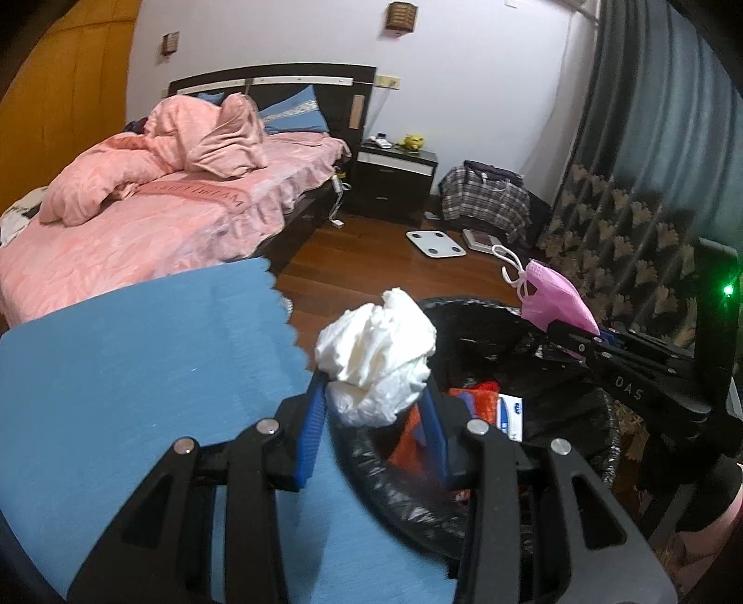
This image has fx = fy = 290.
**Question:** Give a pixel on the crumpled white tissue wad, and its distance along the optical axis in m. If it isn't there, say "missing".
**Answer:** (x=377, y=358), 0.093 meters

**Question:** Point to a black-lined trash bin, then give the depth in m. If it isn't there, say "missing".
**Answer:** (x=599, y=418), 0.255 meters

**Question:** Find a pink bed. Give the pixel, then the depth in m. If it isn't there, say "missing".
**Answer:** (x=140, y=219), 0.576 meters

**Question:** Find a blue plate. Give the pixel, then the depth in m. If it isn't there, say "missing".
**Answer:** missing

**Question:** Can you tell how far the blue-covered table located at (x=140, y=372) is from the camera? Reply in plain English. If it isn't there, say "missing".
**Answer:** It's about 0.230 meters away.

